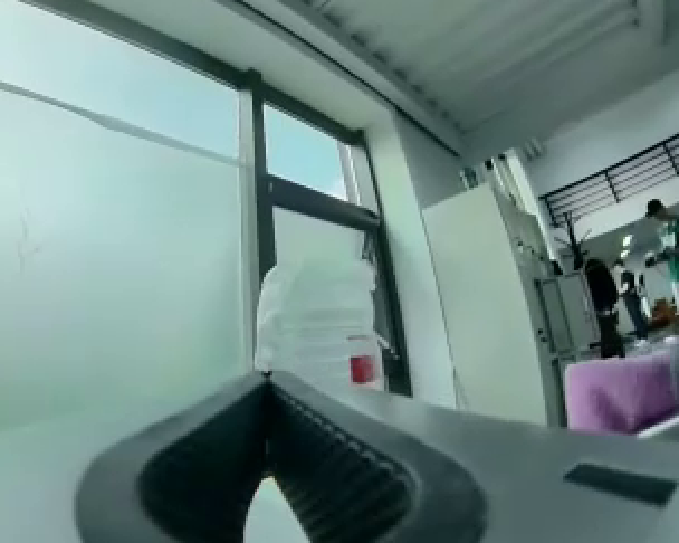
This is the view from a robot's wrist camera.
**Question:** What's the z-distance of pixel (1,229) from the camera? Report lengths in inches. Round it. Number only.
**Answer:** 27

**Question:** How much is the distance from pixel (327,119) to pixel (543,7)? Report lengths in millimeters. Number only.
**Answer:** 1614

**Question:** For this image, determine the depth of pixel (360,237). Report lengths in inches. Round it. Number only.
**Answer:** 79

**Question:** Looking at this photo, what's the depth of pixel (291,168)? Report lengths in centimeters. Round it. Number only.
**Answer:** 176

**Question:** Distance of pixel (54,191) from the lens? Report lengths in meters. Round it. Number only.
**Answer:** 0.82

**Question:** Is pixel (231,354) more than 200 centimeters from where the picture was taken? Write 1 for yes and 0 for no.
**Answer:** 0

